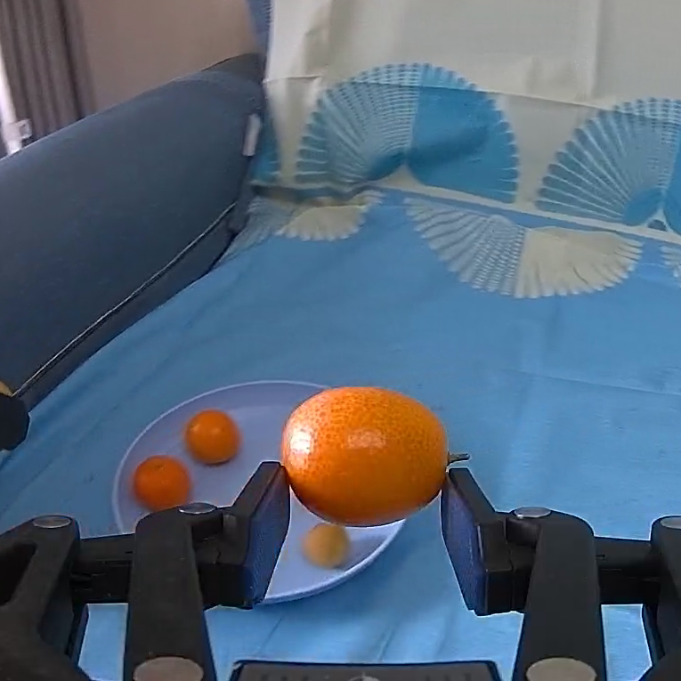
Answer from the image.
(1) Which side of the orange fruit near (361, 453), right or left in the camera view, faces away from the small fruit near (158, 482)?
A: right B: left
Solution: A: right
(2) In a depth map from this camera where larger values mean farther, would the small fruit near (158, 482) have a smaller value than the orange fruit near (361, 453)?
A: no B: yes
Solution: A: no
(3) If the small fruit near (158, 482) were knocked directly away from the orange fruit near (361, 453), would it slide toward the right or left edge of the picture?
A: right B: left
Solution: B: left
